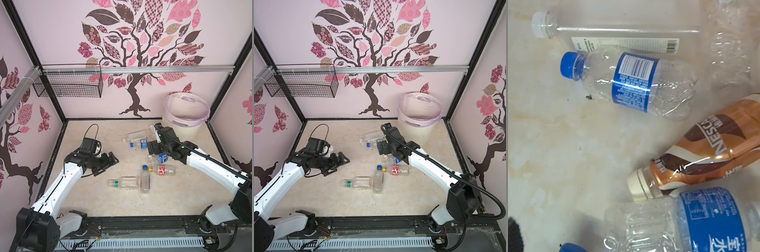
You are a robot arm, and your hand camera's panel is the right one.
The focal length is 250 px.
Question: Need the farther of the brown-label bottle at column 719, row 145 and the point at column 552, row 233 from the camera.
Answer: the point at column 552, row 233

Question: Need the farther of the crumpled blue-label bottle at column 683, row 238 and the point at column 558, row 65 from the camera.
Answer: the point at column 558, row 65

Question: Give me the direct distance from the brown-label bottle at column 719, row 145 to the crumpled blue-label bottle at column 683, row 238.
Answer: 8.3 cm

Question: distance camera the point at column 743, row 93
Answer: 30.9 cm

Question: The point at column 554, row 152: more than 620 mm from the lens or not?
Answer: no

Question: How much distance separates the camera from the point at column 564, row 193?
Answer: 29.8 cm

